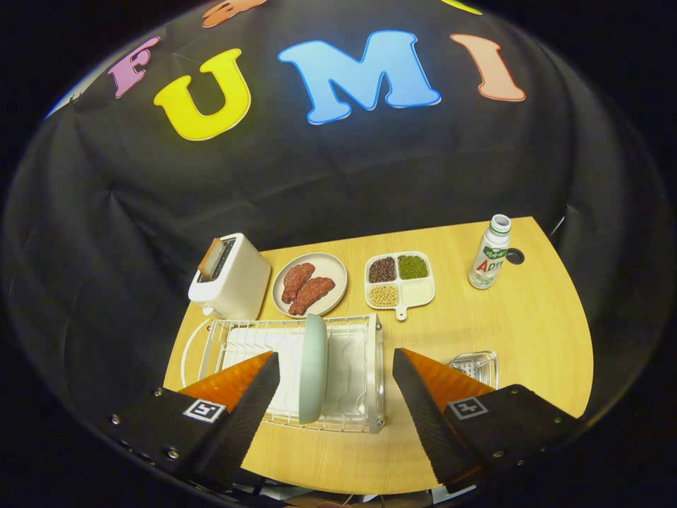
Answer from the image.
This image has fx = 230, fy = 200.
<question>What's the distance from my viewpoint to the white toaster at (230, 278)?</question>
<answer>18.2 inches</answer>
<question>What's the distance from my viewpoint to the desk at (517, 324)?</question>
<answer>13.6 inches</answer>
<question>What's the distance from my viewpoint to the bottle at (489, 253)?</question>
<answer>13.7 inches</answer>
